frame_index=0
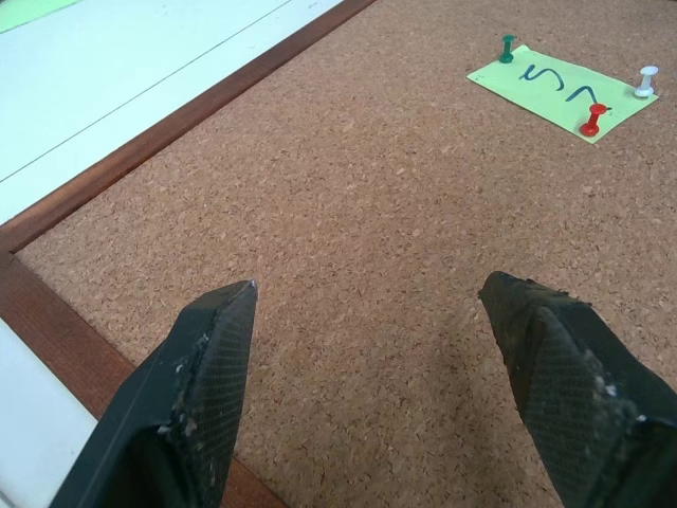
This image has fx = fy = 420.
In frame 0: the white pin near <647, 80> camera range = 197 millimetres
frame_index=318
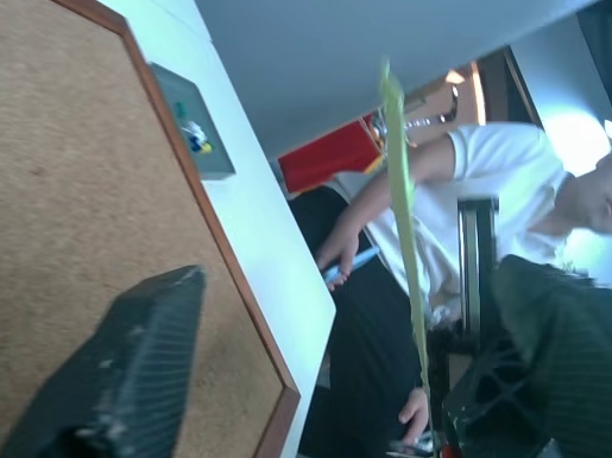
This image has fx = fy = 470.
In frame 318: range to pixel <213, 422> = 219 millimetres
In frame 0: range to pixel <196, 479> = 65 millimetres
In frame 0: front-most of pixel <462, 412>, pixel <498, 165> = pixel <462, 412>
